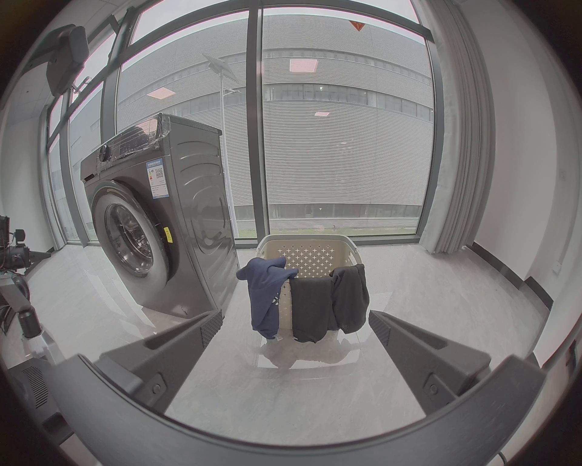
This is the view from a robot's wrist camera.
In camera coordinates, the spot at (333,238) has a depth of 692 mm.
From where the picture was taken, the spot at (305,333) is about 539 mm away.
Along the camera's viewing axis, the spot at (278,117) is 938 mm out.
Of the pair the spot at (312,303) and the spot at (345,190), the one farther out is the spot at (345,190).
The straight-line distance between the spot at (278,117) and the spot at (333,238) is 897 mm.
